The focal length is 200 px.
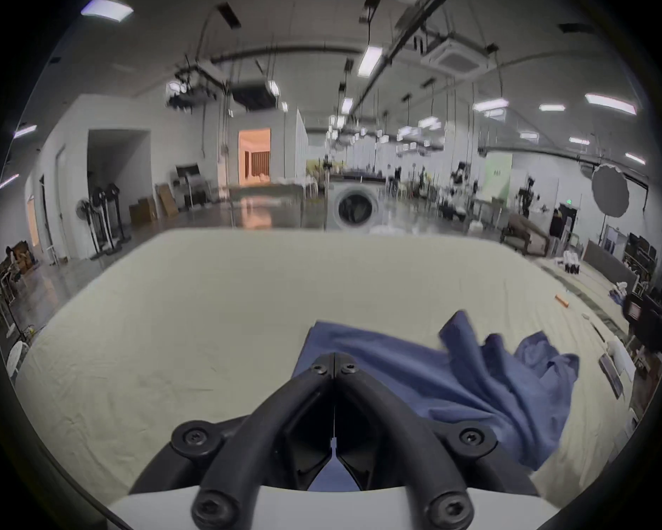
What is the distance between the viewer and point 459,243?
2.880 ft

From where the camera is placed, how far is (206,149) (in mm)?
4821

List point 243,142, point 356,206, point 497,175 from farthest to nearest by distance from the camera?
point 243,142 → point 497,175 → point 356,206

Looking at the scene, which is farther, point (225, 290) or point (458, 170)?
point (458, 170)

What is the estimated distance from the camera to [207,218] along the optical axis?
3.680 metres

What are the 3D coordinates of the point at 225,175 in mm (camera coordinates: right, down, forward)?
(-3562, -3042, 5721)

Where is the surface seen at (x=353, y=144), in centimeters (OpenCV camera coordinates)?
(86.7, -475.7, 694.3)

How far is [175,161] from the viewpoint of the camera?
400.6 centimetres

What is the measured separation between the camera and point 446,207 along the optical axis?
4.279 metres

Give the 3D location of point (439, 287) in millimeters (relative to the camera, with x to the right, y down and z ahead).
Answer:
(295, 62, 493)

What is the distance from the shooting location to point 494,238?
341.4 centimetres

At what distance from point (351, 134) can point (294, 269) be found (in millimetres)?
8175

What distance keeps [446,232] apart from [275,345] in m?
3.897

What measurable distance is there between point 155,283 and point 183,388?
15.24 inches

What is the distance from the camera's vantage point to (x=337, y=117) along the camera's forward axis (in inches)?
257.83

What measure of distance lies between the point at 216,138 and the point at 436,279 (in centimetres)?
697.0

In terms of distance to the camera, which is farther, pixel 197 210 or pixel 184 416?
pixel 197 210

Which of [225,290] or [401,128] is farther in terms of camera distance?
[401,128]

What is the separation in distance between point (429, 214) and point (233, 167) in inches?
252.18

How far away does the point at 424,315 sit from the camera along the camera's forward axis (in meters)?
0.392

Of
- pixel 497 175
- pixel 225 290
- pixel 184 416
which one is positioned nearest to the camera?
pixel 184 416

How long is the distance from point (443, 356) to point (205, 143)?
7.250 meters

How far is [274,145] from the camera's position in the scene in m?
5.713
